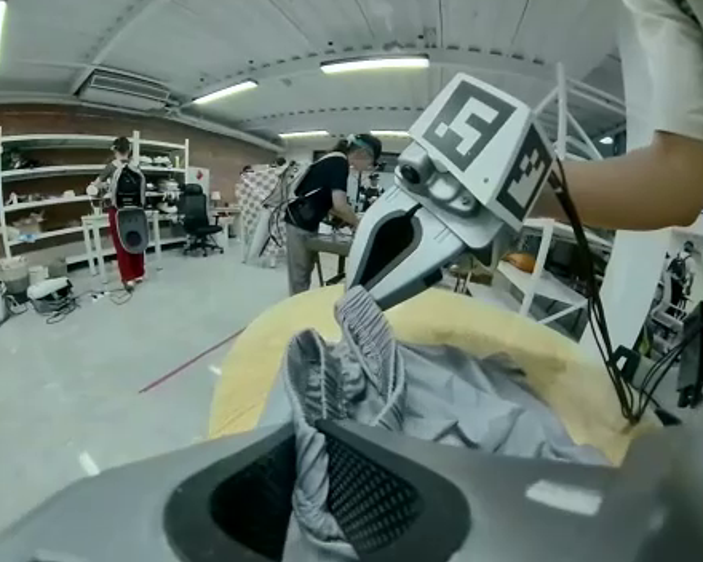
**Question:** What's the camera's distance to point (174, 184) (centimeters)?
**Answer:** 339.9 cm.

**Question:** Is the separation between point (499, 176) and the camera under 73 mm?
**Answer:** No.

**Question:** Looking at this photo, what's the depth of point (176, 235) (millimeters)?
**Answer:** 3946 mm.

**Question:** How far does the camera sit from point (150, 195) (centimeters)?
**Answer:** 303.6 cm.

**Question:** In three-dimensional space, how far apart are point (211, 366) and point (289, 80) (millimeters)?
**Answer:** 4194 mm.

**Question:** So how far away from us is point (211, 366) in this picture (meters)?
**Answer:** 1.140 m.

